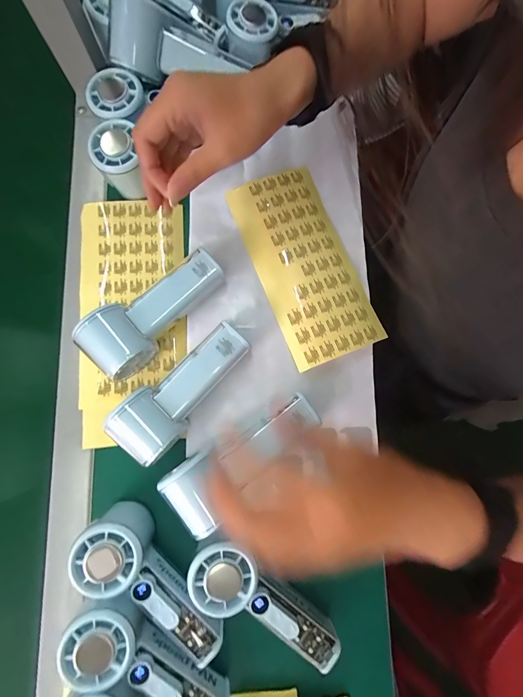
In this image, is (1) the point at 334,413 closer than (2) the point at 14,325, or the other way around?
(1) the point at 334,413

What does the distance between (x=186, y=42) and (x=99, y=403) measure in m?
0.386

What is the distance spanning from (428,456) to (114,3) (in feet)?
2.395

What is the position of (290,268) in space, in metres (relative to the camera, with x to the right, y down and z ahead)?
(0.031, -0.087, 0.335)

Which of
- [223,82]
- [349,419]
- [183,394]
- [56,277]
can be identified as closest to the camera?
[223,82]

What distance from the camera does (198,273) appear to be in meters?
0.309

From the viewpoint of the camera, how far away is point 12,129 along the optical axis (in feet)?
2.195

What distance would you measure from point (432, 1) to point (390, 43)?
4.4cm

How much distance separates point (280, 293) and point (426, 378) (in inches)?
13.49

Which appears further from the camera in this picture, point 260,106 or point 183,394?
point 183,394

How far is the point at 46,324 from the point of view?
114.8 cm

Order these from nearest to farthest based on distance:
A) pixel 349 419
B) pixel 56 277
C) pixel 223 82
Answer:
1. pixel 223 82
2. pixel 349 419
3. pixel 56 277

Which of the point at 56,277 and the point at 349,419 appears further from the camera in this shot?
the point at 56,277

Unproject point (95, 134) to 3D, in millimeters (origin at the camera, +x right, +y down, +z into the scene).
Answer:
(-166, -215, 310)

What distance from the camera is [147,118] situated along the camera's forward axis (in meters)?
0.219

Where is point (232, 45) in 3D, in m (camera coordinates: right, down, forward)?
(-0.034, -0.351, 0.359)

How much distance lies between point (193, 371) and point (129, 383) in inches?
3.36

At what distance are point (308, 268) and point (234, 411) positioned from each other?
17.2cm

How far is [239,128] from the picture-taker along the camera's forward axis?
0.230m

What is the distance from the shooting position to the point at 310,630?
0.910 feet

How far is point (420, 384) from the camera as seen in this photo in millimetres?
526

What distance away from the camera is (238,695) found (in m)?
0.296

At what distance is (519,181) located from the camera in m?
0.192
